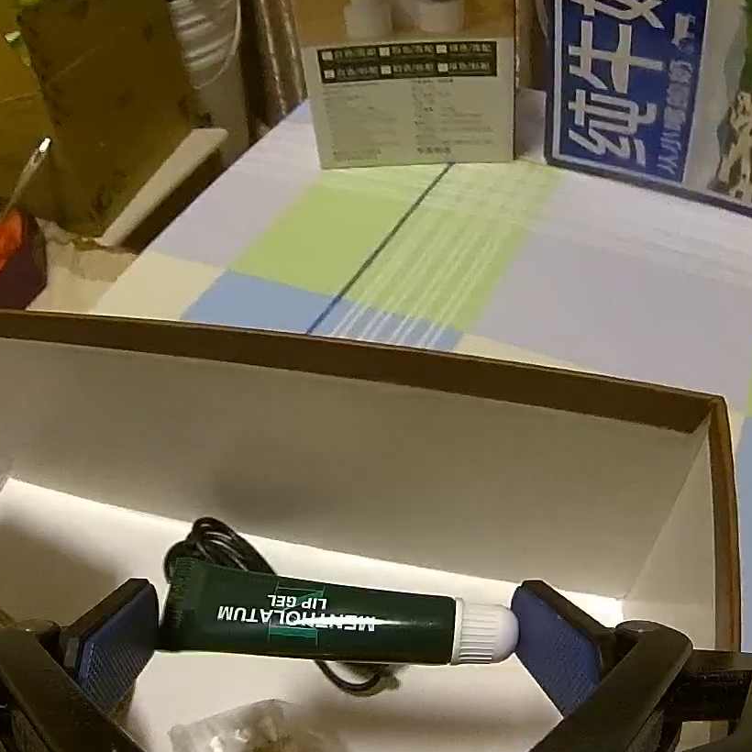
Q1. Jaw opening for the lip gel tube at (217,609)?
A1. The estimated width of the lip gel tube at (217,609) is 16 millimeters.

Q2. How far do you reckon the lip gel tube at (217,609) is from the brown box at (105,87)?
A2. The estimated distance from the brown box at (105,87) to the lip gel tube at (217,609) is 1087 millimeters.

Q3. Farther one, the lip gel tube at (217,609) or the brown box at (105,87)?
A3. Between the brown box at (105,87) and the lip gel tube at (217,609), the one that lies farther from the camera is the brown box.

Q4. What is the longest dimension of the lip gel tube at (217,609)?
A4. End to end, the lip gel tube at (217,609) spans about 73 millimeters.

